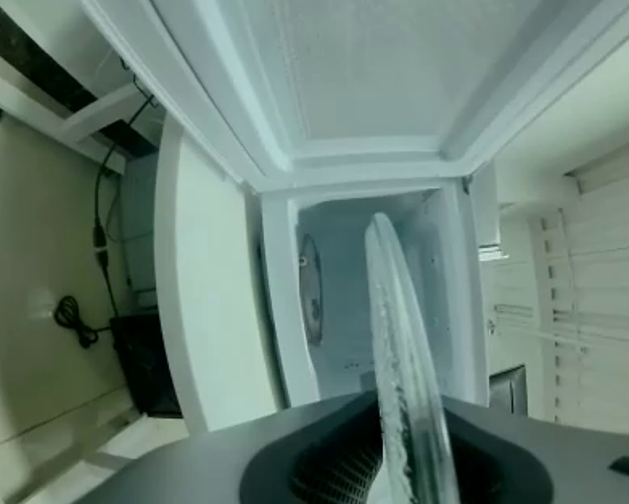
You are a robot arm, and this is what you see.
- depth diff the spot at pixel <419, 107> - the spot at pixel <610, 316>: -34.0 in.
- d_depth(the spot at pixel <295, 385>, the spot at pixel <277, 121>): 3.3 in.
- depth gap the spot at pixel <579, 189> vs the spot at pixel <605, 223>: 9.6 in.
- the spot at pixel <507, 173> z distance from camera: 55.1 in.
